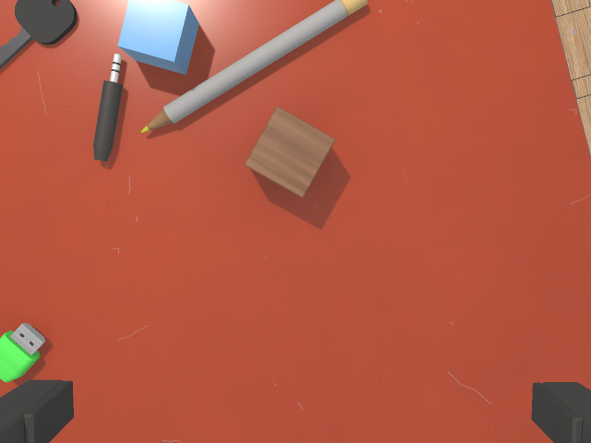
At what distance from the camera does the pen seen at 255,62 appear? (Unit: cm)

Approximately 23.4 centimetres

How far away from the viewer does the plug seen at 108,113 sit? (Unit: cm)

Approximately 23.5 centimetres

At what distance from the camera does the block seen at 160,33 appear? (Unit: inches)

Approximately 8.5 inches

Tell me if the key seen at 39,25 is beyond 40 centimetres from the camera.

Nope

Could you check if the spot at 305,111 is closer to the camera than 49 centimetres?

Yep

